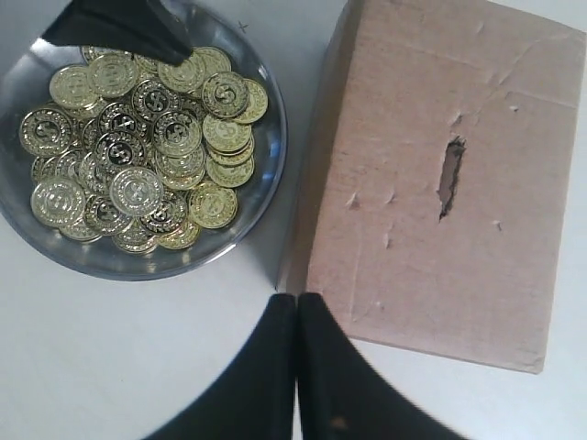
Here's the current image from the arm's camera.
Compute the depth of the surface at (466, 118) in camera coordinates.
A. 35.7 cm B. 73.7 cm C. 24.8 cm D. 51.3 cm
C
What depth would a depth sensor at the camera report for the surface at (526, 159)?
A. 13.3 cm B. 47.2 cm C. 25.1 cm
C
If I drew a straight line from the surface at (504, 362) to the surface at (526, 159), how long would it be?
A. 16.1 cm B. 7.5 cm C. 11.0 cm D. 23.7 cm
C
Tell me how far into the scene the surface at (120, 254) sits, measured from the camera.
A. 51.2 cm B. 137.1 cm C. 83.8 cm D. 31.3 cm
D
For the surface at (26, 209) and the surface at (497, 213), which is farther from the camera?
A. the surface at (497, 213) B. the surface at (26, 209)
B
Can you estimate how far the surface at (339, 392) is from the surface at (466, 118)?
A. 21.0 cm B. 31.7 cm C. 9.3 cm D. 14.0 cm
A
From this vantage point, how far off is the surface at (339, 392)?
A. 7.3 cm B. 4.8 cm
A
